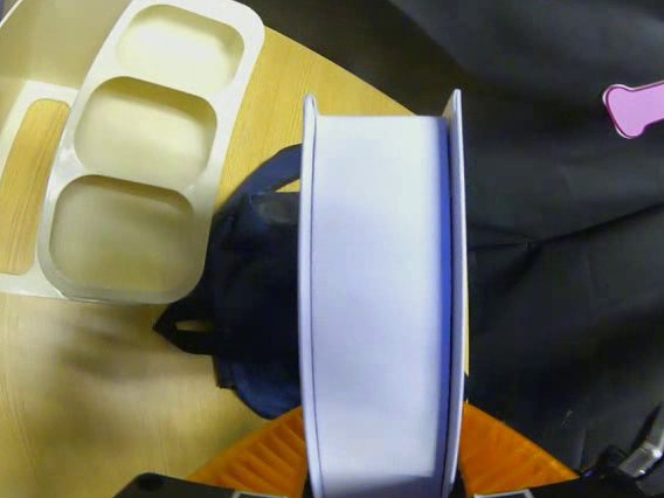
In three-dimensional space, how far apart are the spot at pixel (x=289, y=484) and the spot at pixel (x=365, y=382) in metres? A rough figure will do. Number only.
0.04

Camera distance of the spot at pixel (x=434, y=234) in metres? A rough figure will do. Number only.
0.09

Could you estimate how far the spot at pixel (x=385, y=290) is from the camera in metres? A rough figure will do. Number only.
0.09

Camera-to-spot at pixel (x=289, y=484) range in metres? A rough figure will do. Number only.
0.08

